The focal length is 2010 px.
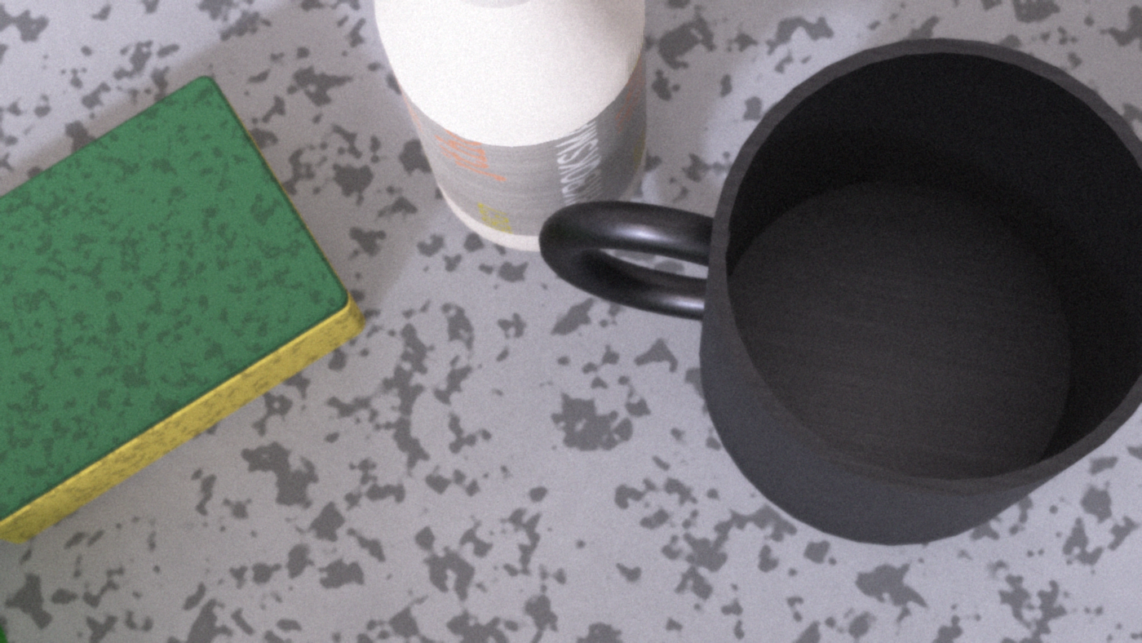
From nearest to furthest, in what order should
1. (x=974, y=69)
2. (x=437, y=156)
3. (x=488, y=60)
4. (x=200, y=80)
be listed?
1. (x=488, y=60)
2. (x=974, y=69)
3. (x=437, y=156)
4. (x=200, y=80)

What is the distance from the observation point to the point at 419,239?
1.590 feet

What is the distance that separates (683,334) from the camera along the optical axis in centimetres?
47.7

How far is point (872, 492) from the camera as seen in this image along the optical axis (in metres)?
0.385

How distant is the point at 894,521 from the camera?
0.419 m

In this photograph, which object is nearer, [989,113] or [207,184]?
[989,113]

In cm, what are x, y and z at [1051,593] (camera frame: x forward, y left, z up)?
(46.1, -11.1, -6.3)

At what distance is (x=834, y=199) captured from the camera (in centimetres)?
47.8

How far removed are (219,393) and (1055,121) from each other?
0.193m

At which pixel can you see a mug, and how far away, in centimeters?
(902, 286), 47.3 centimeters

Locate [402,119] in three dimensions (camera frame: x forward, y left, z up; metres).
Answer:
(0.491, 0.041, 0.049)

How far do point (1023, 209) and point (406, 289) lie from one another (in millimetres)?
146

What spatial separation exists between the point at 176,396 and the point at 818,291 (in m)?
0.151

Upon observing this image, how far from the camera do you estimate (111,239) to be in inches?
17.81

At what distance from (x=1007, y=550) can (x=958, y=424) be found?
0.102ft

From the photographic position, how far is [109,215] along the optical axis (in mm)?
454

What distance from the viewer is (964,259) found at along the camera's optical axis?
0.474 m

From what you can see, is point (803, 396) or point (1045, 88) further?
point (803, 396)
